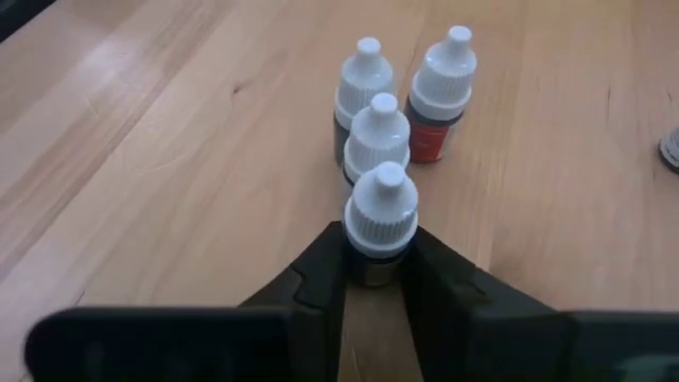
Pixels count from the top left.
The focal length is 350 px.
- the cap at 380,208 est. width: 1.6 cm
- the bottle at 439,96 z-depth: 9.6 cm
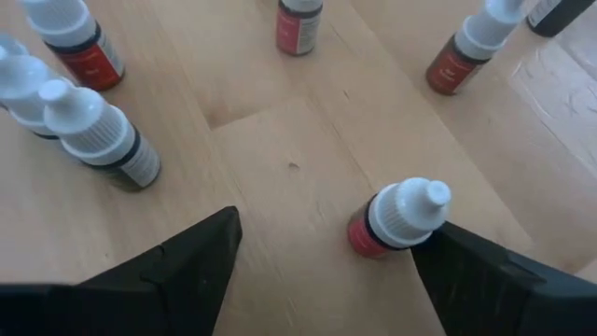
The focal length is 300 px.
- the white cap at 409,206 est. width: 2.2 cm
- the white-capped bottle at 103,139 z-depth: 7.8 cm
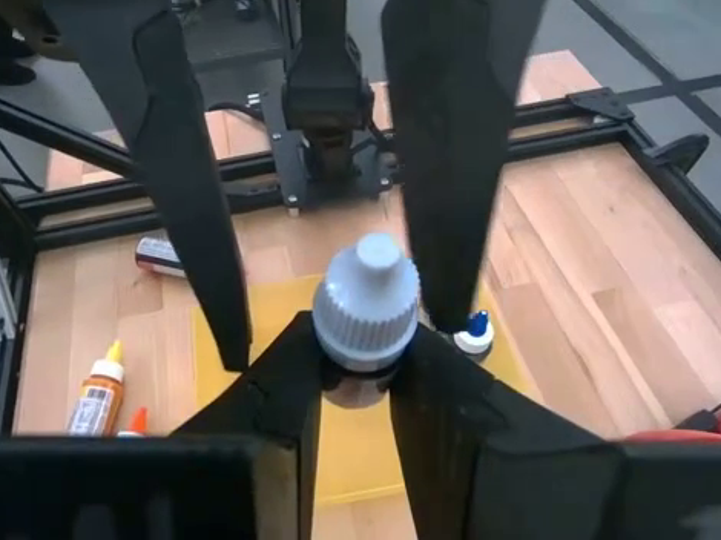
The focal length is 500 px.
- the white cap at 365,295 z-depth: 7.6 cm
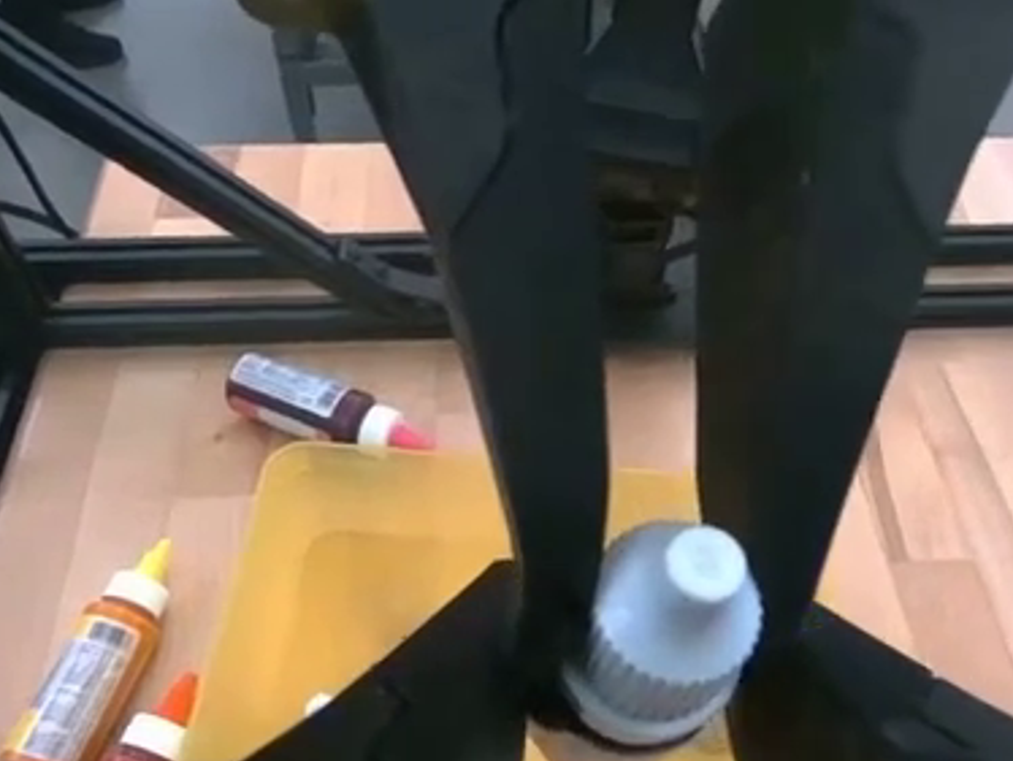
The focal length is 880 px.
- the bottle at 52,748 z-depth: 36.3 cm
